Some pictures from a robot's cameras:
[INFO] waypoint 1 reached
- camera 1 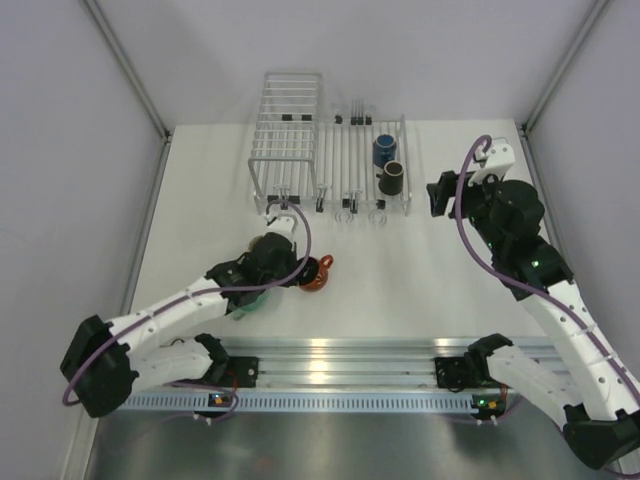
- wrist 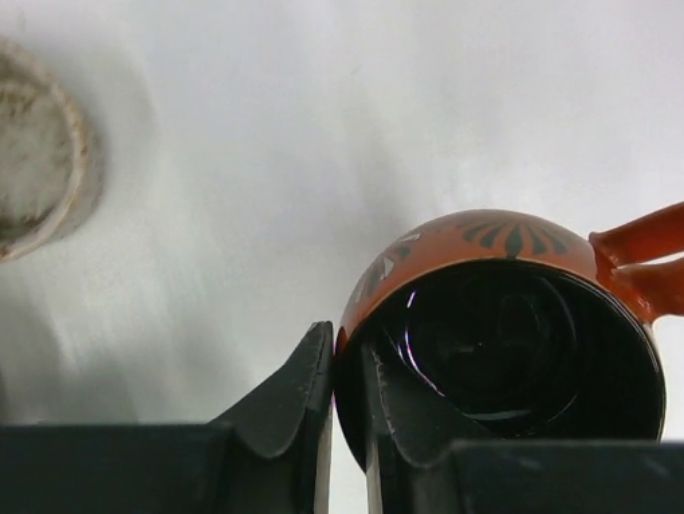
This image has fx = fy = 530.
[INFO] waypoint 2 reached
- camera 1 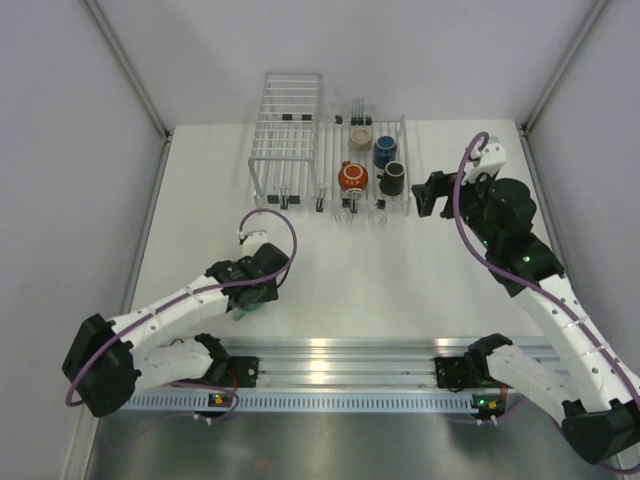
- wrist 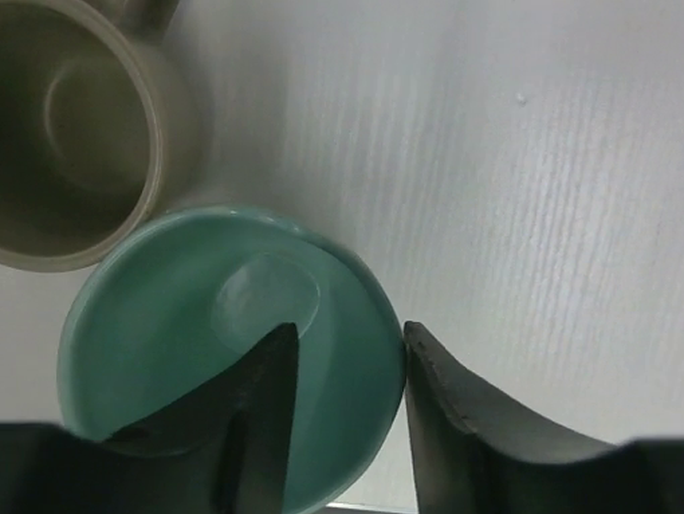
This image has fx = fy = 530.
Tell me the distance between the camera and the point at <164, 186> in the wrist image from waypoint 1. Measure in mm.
About 208mm.

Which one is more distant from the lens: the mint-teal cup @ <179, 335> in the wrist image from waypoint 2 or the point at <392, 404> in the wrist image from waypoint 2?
The mint-teal cup @ <179, 335> in the wrist image from waypoint 2.

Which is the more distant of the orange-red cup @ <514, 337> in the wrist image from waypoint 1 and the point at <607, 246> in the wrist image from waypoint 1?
The orange-red cup @ <514, 337> in the wrist image from waypoint 1.

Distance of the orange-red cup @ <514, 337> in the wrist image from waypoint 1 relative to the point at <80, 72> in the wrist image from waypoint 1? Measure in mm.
About 184mm.

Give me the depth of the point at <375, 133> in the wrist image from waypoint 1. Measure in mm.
About 219mm.

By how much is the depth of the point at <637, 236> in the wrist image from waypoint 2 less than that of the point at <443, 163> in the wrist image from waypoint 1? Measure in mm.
45mm.

